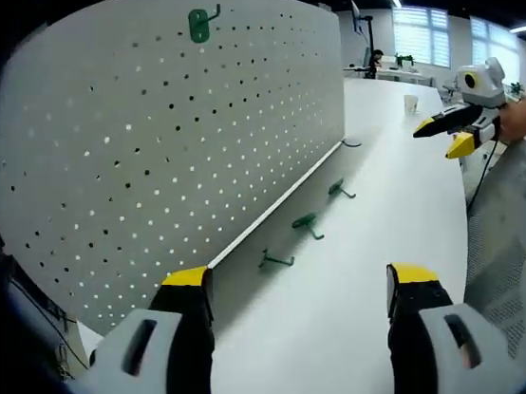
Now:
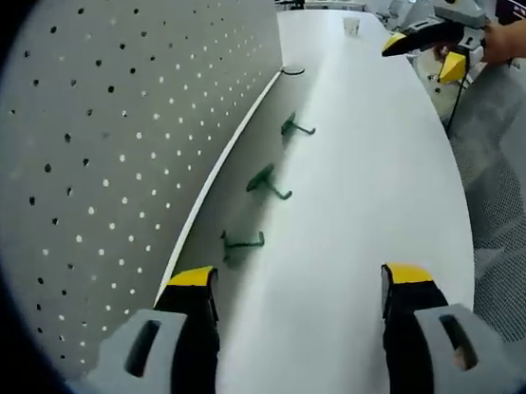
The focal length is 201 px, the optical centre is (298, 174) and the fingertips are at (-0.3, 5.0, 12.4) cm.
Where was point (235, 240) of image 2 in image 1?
[272, 256]
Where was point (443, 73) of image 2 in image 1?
[451, 149]
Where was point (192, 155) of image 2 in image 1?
[249, 199]
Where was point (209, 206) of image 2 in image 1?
[256, 233]
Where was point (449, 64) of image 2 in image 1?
[458, 141]
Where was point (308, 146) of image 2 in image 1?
[347, 206]
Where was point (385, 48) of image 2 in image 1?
[417, 130]
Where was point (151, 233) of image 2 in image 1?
[201, 242]
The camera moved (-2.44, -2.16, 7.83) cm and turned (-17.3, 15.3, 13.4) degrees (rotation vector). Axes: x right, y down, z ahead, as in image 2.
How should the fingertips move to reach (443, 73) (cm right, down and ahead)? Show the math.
Match in image 1: (451, 149)
Lens distortion: too large to triangulate
Estimated depth ≈ 14.8 cm
Right of the camera ≈ 15.2 cm
Down from the camera ≈ -10.5 cm
From the fingertips = (right, down, depth) - fingertips = (15.2, -10.5, 14.8) - (-0.3, 5.0, 12.4) = (15.5, -15.5, 2.4) cm
Between the fingers? no
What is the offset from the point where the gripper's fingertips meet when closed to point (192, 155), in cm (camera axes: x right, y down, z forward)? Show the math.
Match in image 1: (249, 199)
Lens distortion: too large to triangulate
Estimated depth ≈ 21.2 cm
Right of the camera ≈ -12.4 cm
Down from the camera ≈ -2.3 cm
From the fingertips = (right, down, depth) - fingertips = (-12.4, -2.3, 21.2) - (-0.3, 5.0, 12.4) = (-12.1, -7.3, 8.8) cm
Between the fingers? no
